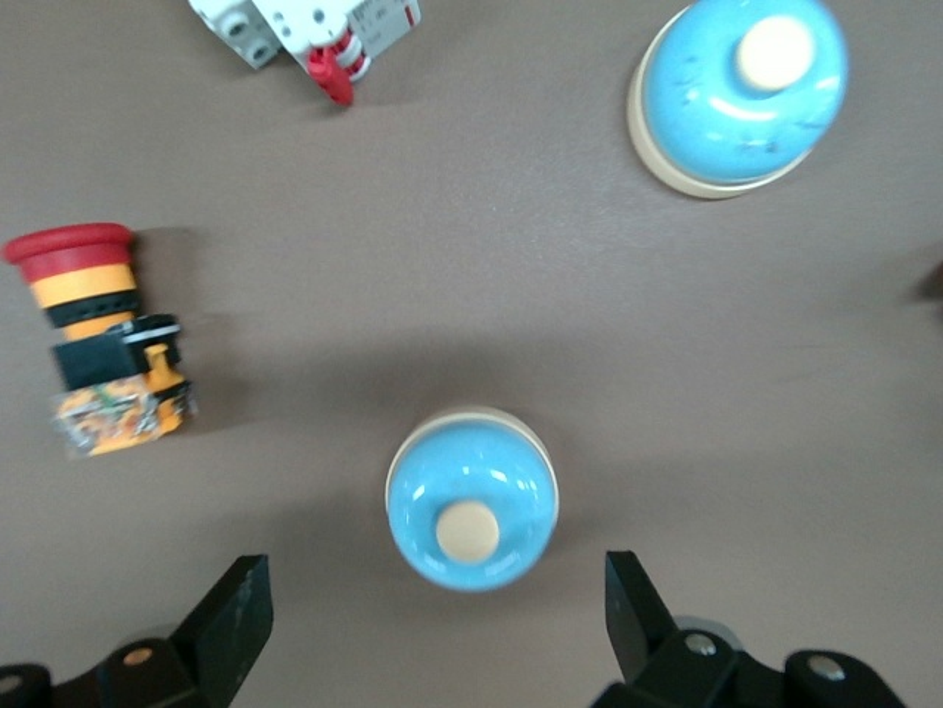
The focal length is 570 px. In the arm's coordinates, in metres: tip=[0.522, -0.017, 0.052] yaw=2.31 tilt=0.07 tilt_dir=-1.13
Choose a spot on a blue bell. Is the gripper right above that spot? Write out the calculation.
Blue bell: pixel (472, 502)
Spot straight below the gripper: (444, 537)
Error right in the picture ≈ 0.009 m
Error up in the picture ≈ 0.012 m
Picture right, in the arm's axes = (cos(yaw), sin(yaw)) = (cos(2.31), sin(2.31)) = (-0.674, 0.739)
Picture up, in the arm's axes = (-sin(yaw), cos(yaw)) = (-0.739, -0.674)
Move = error right · picture right + error up · picture up = 0.009 · (-0.674, 0.739) + 0.012 · (-0.739, -0.674) = (-0.015, -0.001) m
Target = tip + move = (0.522, -0.017) + (-0.015, -0.001) = (0.507, -0.018) m
Distance to move = √((-0.015)² + (-0.001)²) = 0.015 m
Lined up (within 0.02 m)? 0.015 < 0.02, so yes
